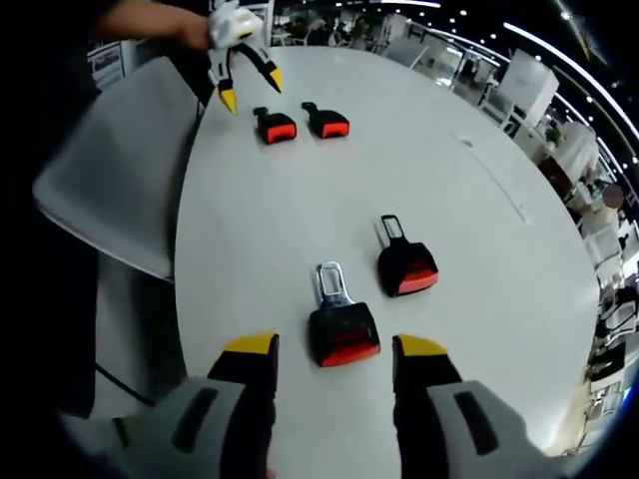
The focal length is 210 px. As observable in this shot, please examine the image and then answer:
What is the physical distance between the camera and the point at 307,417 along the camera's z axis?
126 mm

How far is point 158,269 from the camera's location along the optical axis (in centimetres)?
17.5

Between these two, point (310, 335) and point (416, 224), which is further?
point (416, 224)

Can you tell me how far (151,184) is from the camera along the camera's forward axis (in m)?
0.201

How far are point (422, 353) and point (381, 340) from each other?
0.095 metres

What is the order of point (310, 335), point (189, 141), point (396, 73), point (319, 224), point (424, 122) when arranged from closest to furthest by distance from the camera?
point (310, 335) < point (319, 224) < point (189, 141) < point (424, 122) < point (396, 73)

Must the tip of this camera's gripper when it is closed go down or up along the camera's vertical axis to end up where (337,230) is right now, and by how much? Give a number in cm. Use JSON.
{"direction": "up", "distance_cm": 7.7}

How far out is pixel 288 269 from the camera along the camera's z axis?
0.190 metres

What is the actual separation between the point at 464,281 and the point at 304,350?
18.9 cm

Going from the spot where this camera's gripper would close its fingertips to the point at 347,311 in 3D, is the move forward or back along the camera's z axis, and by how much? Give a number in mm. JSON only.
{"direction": "forward", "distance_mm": 30}

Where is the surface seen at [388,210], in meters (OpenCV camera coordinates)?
(0.075, -0.041, 0.242)

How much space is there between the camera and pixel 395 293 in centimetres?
17.9

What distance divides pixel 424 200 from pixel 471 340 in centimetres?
18.8

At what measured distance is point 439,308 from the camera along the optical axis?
0.185 meters

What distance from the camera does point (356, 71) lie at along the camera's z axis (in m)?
0.626

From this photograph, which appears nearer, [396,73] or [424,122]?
[424,122]

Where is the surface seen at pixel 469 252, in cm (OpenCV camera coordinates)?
(18.3, 1.1, 22.5)

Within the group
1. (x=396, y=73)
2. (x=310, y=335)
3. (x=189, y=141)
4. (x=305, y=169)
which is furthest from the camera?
(x=396, y=73)

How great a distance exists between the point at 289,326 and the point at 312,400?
66 millimetres

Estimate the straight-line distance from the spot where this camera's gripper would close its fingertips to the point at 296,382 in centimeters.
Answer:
5.8

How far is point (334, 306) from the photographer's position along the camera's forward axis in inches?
6.59

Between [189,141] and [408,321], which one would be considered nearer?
[408,321]

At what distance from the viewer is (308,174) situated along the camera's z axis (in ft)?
0.845

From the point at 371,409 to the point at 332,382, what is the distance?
4.3 cm

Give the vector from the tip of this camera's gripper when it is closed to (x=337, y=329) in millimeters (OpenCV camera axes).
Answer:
(5, 0, 19)

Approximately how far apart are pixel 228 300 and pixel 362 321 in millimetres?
116

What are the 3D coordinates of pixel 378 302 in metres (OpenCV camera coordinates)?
(0.048, 0.053, 0.184)
